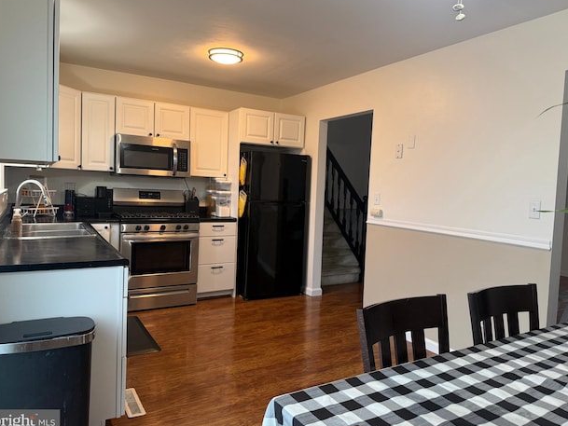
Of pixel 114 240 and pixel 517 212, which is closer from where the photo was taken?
pixel 517 212

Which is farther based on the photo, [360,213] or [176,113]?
[360,213]

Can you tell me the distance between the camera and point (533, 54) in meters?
2.65

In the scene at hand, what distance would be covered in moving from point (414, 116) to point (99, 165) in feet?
10.2

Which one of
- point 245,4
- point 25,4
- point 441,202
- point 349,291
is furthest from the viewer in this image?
point 349,291

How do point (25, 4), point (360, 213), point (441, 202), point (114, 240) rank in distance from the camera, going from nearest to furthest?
point (25, 4), point (441, 202), point (114, 240), point (360, 213)

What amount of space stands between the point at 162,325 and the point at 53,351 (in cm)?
212

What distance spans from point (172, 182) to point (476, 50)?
3408 millimetres

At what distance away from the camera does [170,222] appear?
13.6 ft

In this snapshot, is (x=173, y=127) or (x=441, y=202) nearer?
(x=441, y=202)

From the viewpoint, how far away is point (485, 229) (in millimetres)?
2918

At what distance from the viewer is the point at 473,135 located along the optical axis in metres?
3.00

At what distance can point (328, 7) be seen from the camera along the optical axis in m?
2.58

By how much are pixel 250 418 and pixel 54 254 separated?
1.36 m

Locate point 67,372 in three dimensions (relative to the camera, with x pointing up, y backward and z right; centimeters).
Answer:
(-62, -159, -85)

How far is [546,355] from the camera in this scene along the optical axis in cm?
134

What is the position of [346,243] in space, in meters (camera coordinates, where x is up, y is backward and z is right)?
(-0.45, -5.92, 0.92)

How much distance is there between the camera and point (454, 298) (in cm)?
311

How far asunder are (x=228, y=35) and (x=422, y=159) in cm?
187

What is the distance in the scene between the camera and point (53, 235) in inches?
120

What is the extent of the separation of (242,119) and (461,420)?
4021 mm

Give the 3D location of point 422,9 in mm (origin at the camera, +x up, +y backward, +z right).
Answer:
(1288, -2547, 875)

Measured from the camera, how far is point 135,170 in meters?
4.20
